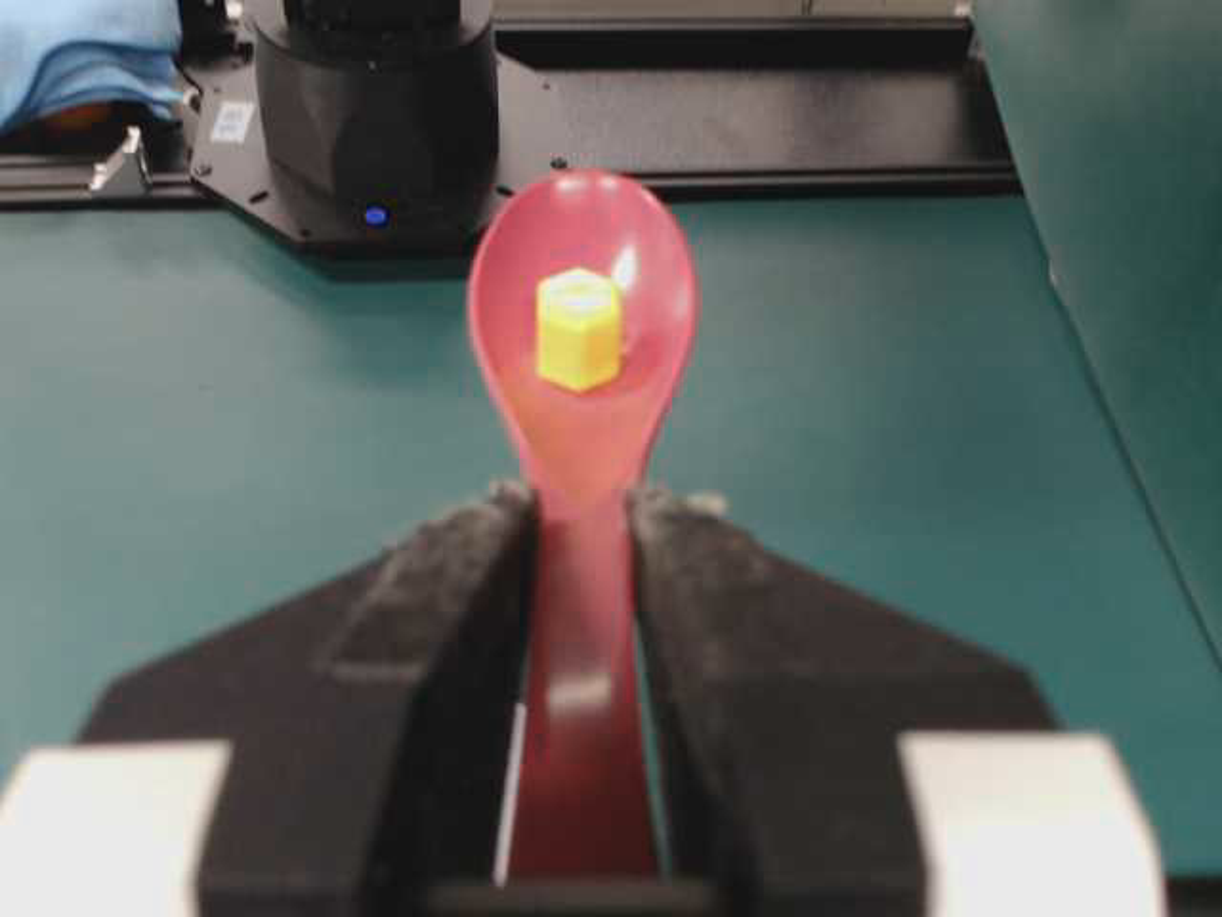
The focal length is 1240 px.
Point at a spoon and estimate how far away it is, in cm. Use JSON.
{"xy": [581, 444], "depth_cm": 18.3}
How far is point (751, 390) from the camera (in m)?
0.59
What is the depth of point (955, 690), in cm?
8.2
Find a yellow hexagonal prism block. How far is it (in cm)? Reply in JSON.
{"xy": [577, 325], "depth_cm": 19.1}
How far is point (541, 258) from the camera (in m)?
0.21
